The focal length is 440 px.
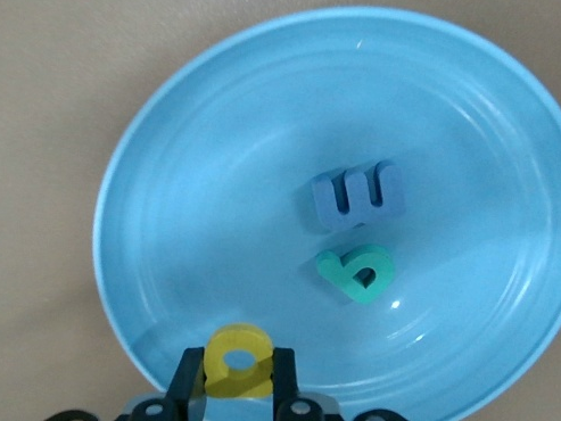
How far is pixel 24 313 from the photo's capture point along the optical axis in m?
0.208

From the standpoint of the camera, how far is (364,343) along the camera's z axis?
8.34 inches

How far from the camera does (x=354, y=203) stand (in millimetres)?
181

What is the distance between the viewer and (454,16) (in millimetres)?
169

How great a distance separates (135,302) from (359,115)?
12.2cm

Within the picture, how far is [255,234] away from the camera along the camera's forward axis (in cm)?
19.1

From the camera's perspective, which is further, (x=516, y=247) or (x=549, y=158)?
(x=516, y=247)

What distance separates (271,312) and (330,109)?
0.095 meters

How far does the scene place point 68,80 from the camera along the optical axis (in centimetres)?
17.1

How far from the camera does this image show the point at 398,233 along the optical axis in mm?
194

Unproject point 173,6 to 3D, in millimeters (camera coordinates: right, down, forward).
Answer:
(-40, -77, 163)

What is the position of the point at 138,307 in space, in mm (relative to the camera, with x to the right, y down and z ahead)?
(-62, 42, 189)

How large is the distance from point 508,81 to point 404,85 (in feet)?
0.114

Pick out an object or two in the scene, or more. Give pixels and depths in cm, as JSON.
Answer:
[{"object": "blue plate", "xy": [183, 156], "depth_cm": 17.5}, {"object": "plain tabletop", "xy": [1, 100], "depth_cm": 17.2}]

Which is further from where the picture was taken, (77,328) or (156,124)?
(77,328)

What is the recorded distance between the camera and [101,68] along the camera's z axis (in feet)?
0.557

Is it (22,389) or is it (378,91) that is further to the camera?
(22,389)

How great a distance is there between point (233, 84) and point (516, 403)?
0.729 ft
